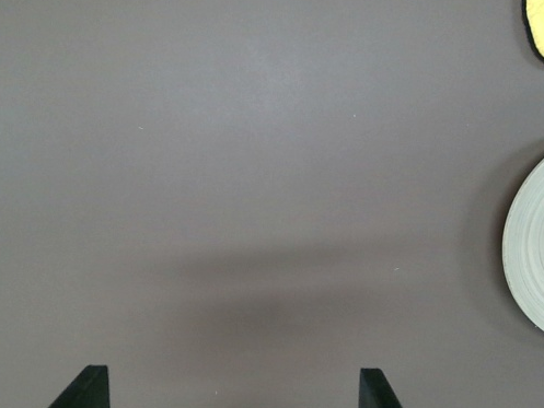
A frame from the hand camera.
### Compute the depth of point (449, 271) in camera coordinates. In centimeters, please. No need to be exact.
58 centimeters

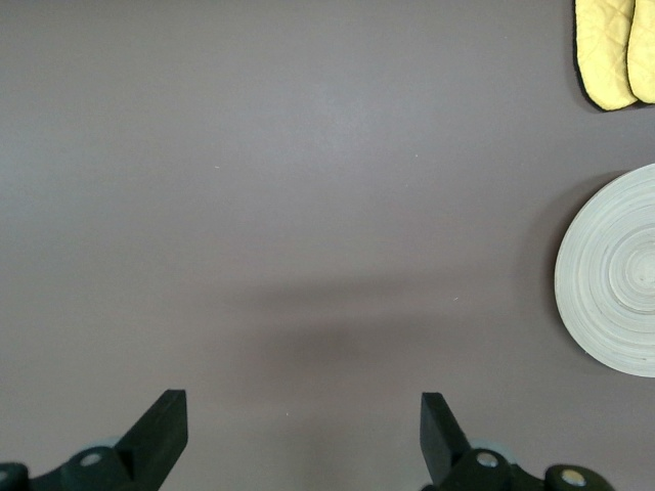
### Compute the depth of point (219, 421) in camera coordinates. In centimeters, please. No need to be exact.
62 centimeters

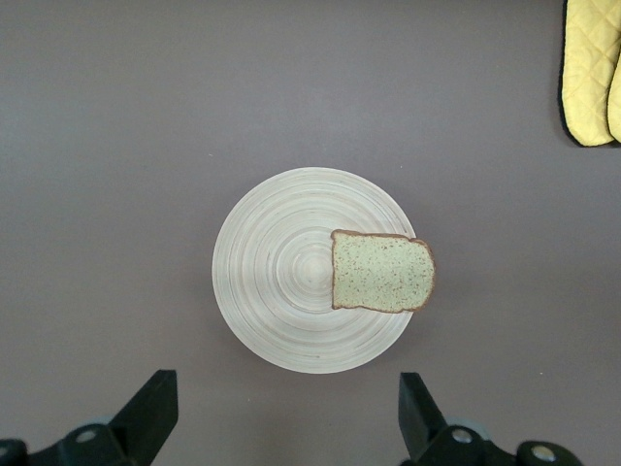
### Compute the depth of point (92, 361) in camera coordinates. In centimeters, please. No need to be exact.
60 centimeters

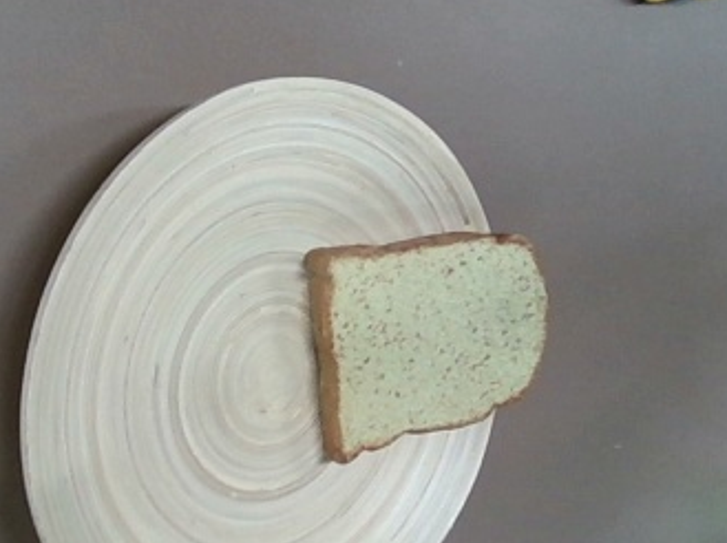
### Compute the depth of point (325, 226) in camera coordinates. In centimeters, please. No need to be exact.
45 centimeters

